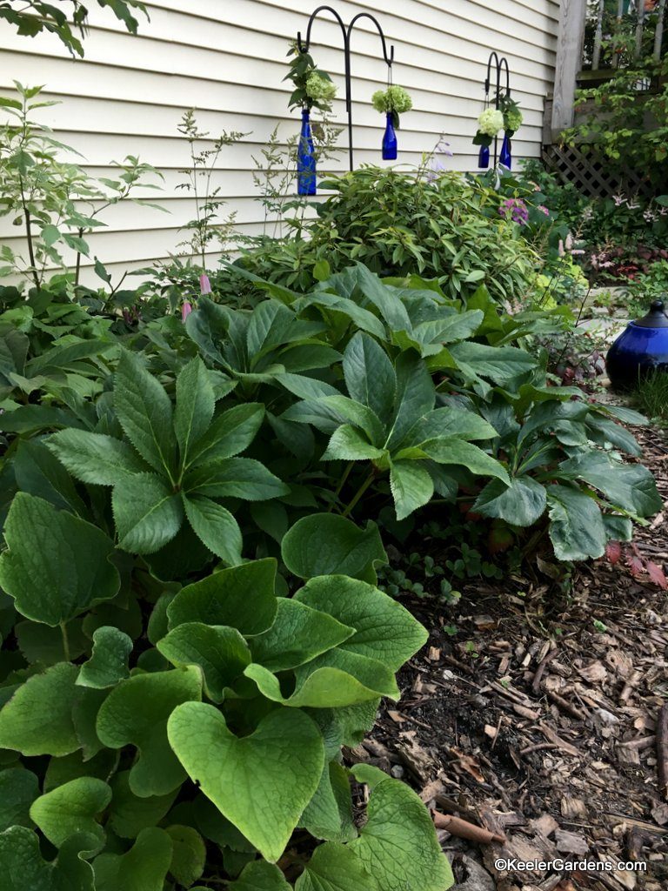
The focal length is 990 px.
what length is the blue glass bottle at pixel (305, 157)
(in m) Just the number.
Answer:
0.31
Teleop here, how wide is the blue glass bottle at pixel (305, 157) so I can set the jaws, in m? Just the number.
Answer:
0.07
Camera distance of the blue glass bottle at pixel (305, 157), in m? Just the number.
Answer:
3.61
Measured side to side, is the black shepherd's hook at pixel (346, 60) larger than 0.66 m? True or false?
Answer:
false
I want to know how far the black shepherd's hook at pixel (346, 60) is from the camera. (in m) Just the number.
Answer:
3.84
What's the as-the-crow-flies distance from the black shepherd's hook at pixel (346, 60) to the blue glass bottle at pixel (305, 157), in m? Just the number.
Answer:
0.53
